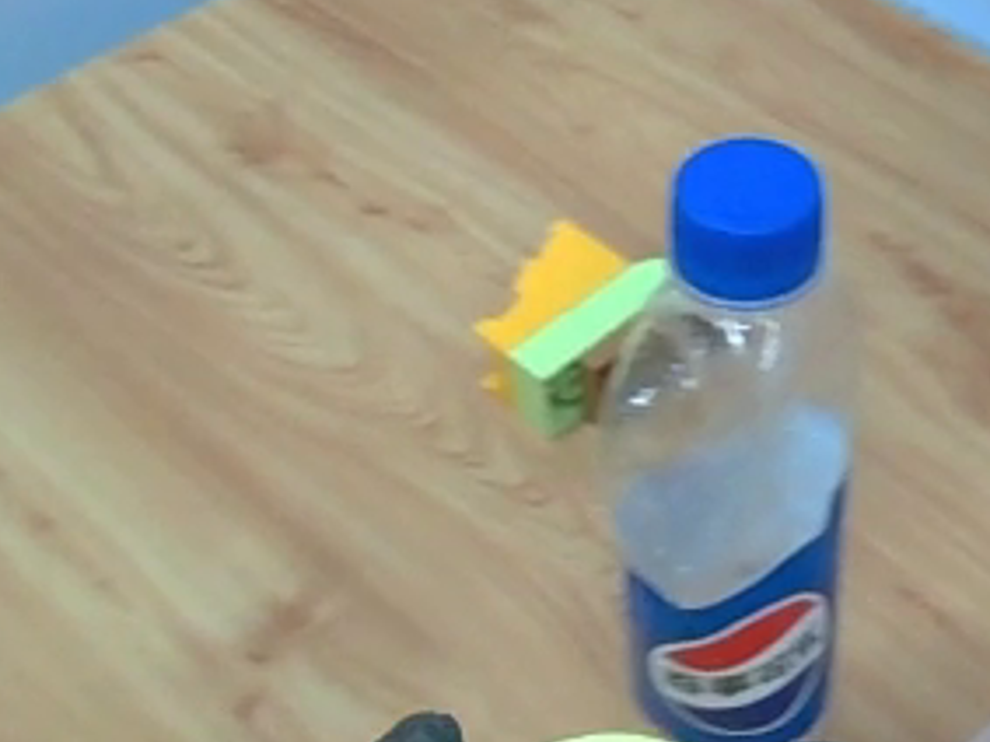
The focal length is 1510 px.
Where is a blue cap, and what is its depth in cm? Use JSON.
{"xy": [746, 215], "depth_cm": 28.3}
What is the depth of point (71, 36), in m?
0.704
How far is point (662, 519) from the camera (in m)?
0.333
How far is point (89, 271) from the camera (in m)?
0.607
